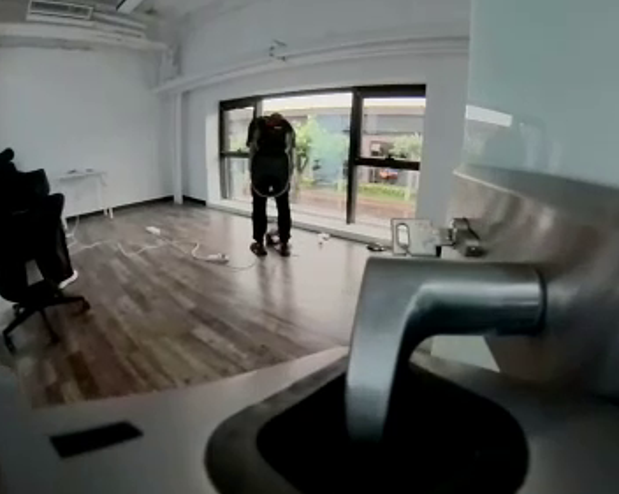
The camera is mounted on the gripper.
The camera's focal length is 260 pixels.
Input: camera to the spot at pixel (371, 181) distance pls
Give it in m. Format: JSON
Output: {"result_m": 3.10}
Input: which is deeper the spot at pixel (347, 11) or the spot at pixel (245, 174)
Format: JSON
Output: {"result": "spot at pixel (245, 174)"}
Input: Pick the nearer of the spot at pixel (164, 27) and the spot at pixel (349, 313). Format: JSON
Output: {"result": "spot at pixel (349, 313)"}
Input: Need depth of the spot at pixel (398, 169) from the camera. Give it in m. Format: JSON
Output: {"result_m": 2.82}
